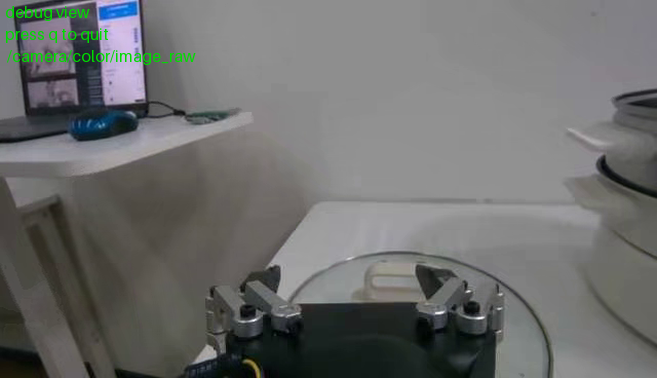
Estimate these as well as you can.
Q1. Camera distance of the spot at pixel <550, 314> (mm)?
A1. 371

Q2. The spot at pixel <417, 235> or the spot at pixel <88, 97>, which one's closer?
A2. spot at pixel <417, 235>

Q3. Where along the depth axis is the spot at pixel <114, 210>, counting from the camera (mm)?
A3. 942

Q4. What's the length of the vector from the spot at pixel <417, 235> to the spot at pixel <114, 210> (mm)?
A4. 844

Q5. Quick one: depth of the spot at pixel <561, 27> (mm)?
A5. 548

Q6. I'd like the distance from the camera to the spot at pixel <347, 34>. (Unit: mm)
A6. 639

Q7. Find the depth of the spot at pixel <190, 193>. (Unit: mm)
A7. 859

